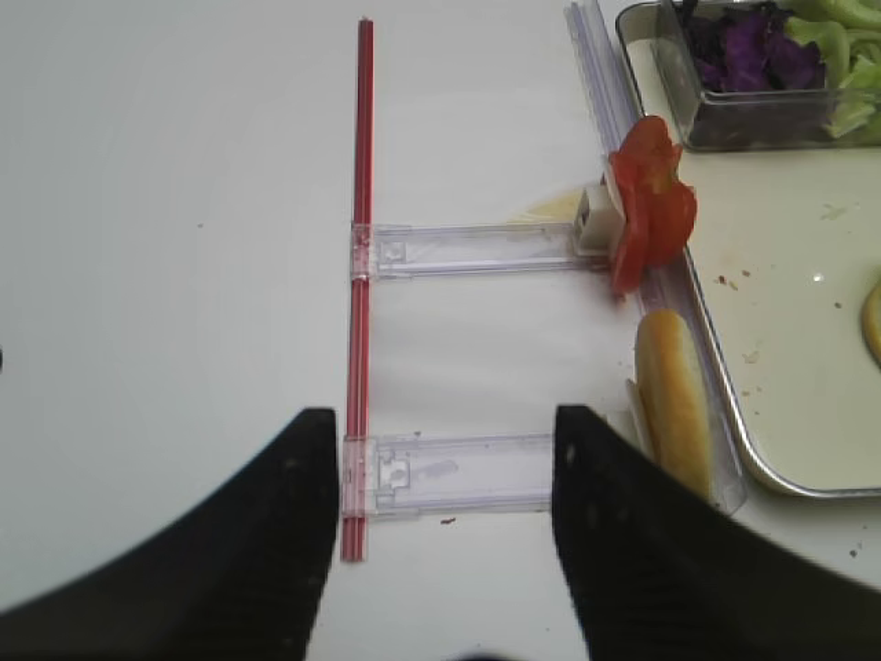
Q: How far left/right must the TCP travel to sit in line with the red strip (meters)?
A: left: 0.041
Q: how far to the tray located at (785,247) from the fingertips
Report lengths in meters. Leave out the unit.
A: 0.355
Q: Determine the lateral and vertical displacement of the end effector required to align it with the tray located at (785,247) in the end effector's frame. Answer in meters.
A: right: 0.207, down: 0.049
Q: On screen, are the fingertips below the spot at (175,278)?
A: yes
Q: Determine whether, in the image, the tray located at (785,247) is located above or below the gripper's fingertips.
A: above
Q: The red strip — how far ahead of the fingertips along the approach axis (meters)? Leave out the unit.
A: 0.148
